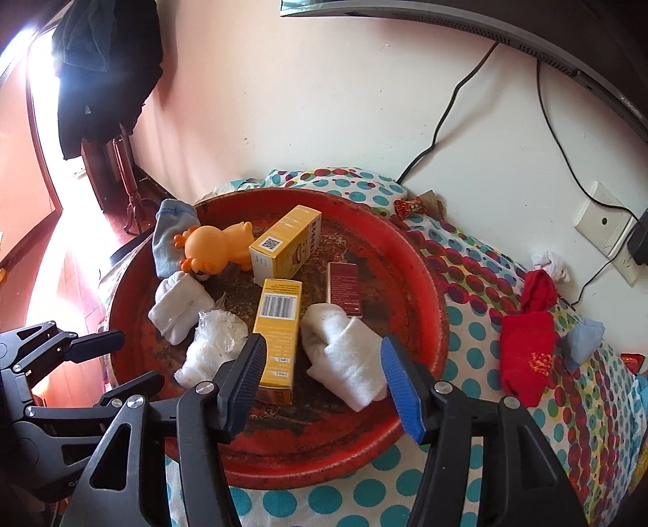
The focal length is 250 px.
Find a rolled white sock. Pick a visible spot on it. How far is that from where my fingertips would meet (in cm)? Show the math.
Where the fingertips would meet: pixel (325, 344), depth ≈ 12.9 cm
Rolled white sock: pixel (344, 357), depth ≈ 15.7 cm
Forward = object depth - fingertip depth = 15.7 - 12.9 = 2.8 cm
Right of the fingertips ≈ 1.3 cm
Down from the fingertips ≈ 1.7 cm
Total distance = √(forward² + right² + down²) = √(2.8² + 1.3² + 1.7²) = 3.5 cm
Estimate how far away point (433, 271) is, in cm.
23.5
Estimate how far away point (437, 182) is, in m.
0.354
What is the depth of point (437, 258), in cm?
30.6
